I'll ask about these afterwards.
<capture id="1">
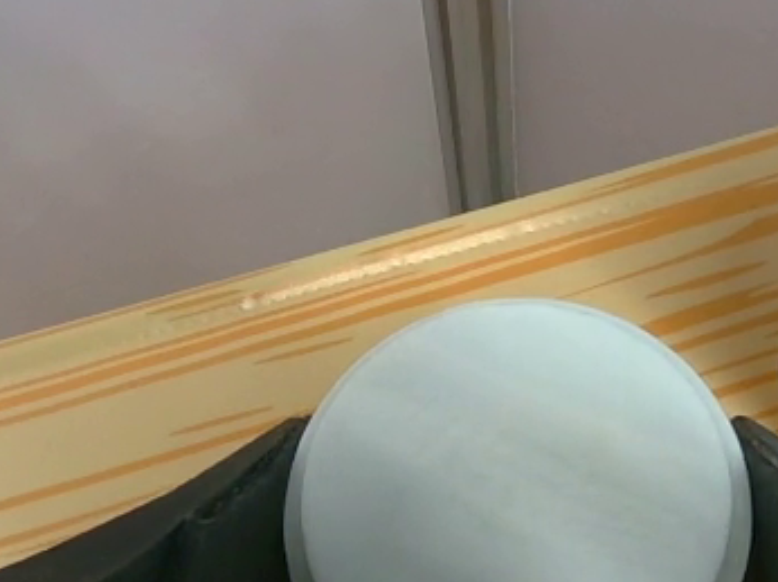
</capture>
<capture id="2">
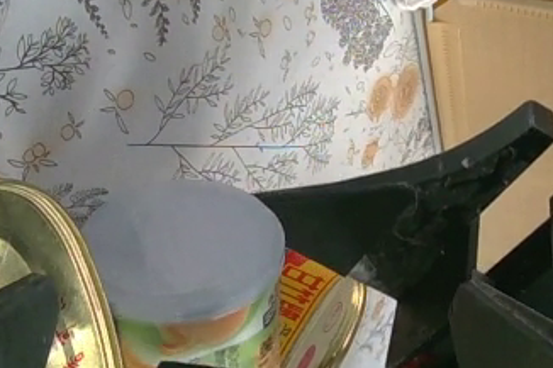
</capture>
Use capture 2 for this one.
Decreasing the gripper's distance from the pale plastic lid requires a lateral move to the left.
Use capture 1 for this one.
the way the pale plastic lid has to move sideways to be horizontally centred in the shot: left.
